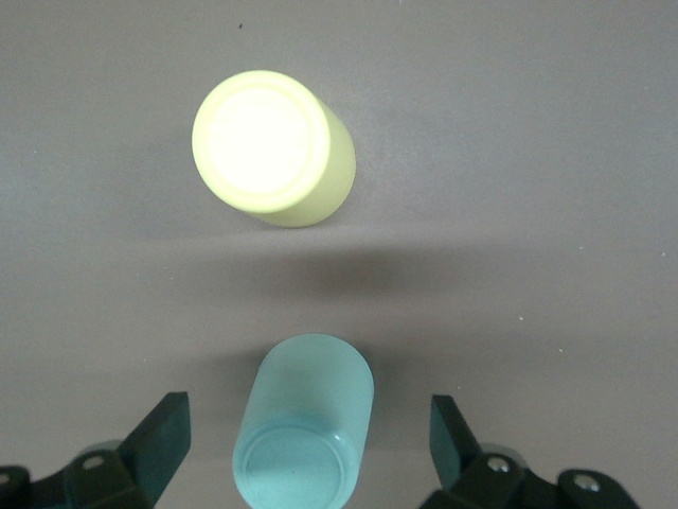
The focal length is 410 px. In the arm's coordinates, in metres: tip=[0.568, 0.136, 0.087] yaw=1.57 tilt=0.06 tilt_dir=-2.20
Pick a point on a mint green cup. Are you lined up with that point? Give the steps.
Mint green cup: pixel (306, 424)
Where the gripper would land: (325, 360)
Gap right in the image ~ -0.005 m
Gap up in the image ~ -0.013 m
Image right, in the arm's axes = (cos(yaw), sin(yaw)) = (cos(1.57), sin(1.57)) = (0.001, 1.000)
Image up, in the arm's axes = (-sin(yaw), cos(yaw)) = (-1.000, 0.001)
Move = gap right * image right + gap up * image up = -0.005 * (0.001, 1.000) + (-0.013) * (-1.000, 0.001) = (0.013, -0.005) m
Target = tip + move = (0.568, 0.136) + (0.013, -0.005) = (0.581, 0.131) m
Distance to move = sqrt(0.013**2 + (-0.005)**2) = 0.014 m
Lined up (within 0.02 m)? 0.014 < 0.02, so yes
